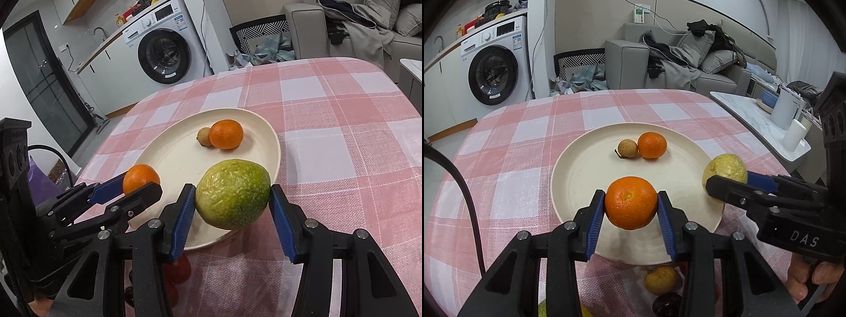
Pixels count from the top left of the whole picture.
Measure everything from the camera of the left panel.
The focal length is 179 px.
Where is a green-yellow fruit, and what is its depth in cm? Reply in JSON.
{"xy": [232, 193], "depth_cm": 9.6}
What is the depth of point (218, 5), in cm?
117.5
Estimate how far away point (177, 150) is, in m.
0.255
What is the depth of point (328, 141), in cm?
18.5
